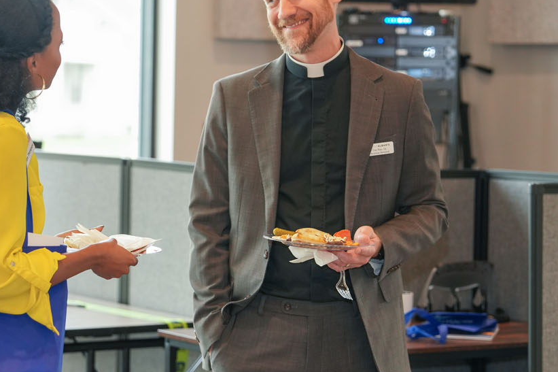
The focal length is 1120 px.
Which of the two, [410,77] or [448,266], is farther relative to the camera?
[448,266]

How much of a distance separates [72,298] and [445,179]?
1.37 meters

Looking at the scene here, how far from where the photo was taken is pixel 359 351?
223 cm

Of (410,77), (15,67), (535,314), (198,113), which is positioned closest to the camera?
(15,67)

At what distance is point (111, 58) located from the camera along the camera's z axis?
19.4ft

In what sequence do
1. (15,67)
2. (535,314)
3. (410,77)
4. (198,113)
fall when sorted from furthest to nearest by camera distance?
(198,113) > (535,314) > (410,77) > (15,67)

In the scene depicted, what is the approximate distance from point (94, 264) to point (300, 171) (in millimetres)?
464

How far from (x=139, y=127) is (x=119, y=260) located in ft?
12.7

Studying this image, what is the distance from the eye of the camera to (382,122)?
228 centimetres

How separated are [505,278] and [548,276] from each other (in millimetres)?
817

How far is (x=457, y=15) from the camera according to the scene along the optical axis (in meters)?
5.75

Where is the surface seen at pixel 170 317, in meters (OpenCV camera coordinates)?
(-0.34, 0.41, 3.50)

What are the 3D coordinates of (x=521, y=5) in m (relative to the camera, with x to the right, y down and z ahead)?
(1.27, -0.95, 6.02)

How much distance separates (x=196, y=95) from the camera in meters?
5.85

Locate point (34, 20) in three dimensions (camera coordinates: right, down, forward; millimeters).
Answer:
(-439, -298, 1989)

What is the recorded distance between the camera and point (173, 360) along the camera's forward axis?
3200mm

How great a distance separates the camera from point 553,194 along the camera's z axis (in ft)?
9.47

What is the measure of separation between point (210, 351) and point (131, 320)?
1167mm

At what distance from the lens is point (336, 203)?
226cm

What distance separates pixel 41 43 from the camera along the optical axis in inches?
79.2

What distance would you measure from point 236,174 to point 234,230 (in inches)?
4.6

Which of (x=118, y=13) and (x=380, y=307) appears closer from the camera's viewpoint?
(x=380, y=307)
